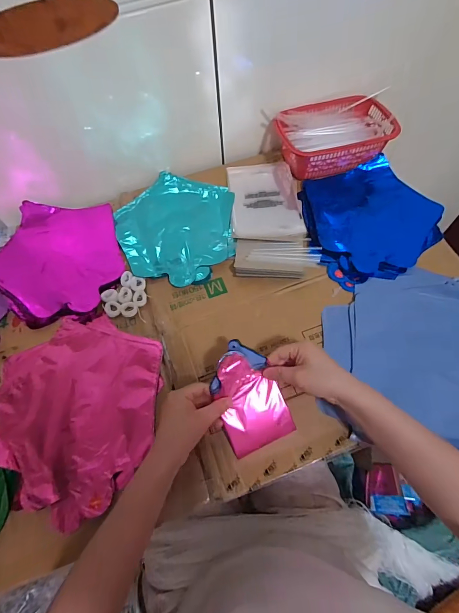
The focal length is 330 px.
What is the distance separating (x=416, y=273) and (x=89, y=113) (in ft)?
1.99

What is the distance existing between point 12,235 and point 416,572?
1.05 metres

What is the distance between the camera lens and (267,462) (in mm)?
432

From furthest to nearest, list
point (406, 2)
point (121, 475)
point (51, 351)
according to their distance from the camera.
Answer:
1. point (406, 2)
2. point (51, 351)
3. point (121, 475)

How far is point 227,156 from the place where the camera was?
0.70m

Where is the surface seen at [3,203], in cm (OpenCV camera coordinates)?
(-41.7, -19.0, 60.1)

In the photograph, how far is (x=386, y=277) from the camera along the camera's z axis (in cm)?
54.0

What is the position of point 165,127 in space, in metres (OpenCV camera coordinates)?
(-0.120, -0.335, 0.612)

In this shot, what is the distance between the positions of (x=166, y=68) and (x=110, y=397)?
0.53 metres

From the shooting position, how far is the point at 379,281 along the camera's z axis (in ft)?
1.75

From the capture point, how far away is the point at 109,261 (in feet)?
1.85

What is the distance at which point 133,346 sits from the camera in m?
0.50

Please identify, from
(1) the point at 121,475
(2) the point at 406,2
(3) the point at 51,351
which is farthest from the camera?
(2) the point at 406,2

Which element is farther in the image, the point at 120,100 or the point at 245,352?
the point at 120,100

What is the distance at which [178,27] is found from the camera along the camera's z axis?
500 mm

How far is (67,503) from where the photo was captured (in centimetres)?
40.9

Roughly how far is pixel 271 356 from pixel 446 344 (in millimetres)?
266

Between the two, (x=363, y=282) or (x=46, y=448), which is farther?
(x=363, y=282)

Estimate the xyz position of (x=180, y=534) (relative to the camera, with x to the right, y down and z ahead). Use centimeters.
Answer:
(-7.6, 35.1, 50.3)

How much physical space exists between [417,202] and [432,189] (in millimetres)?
847

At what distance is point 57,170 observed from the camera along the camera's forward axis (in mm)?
588

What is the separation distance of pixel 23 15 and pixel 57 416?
520mm

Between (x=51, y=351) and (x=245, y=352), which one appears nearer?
(x=245, y=352)
